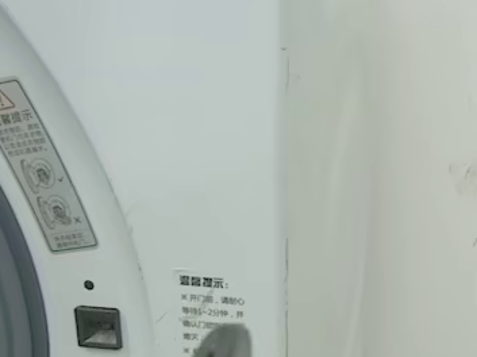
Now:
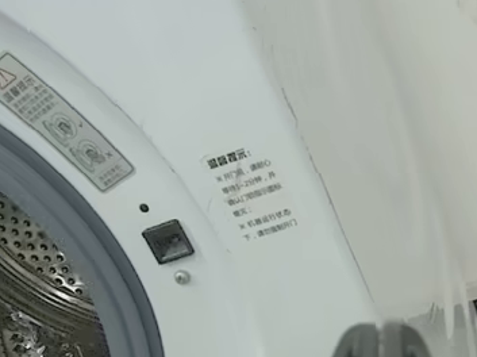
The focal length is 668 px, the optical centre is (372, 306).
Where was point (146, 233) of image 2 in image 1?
[79, 309]
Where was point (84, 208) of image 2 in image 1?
[23, 258]
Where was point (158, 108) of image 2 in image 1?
[153, 207]
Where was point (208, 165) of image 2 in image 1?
[179, 280]
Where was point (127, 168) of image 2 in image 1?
[90, 240]
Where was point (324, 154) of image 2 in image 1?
[298, 308]
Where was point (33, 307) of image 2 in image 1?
out of view
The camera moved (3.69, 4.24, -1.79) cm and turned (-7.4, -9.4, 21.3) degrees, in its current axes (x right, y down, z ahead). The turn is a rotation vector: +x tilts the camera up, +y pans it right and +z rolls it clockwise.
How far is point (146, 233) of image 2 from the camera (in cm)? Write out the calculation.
Match in image 1: (79, 309)
Lens distortion: small
Without the rotation = (79, 309) rotated by (7.4, 9.4, -21.3) degrees = (204, 308)
Parallax in y = 308 - 233 = 75 px
Pixels from centre = 308 - 306 = 2 px
Depth = (focal length * move down - pixels from centre * move ahead) / parallax = (668 * 4.24 - 2 * (-1.79)) / 75 = (2832.32 - (-3.58)) / 75 = 2835.9 / 75 = 37.8 cm
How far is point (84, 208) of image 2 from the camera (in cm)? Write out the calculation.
Match in image 1: (23, 258)
Lens distortion: small
Without the rotation = (23, 258) rotated by (7.4, 9.4, -21.3) degrees = (140, 282)
Parallax in y = 282 - 208 = 74 px
Pixels from centre = 282 - 306 = -24 px
Depth = (focal length * move down - pixels from centre * move ahead) / parallax = (668 * 4.24 - (-24) * (-1.79)) / 74 = (2832.32 - 42.96) / 74 = 2789.36 / 74 = 37.7 cm
